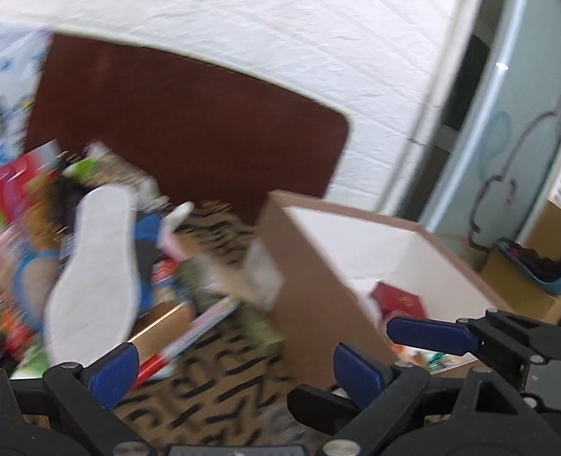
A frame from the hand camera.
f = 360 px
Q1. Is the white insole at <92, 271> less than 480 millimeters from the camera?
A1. yep

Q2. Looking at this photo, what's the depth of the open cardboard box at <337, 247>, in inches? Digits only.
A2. 20.1

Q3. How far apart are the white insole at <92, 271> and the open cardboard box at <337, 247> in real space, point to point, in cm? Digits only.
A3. 33.8

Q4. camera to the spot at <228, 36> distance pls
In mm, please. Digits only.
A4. 478

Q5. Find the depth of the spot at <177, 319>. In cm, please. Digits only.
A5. 28.8

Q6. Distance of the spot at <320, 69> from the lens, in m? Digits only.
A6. 0.575

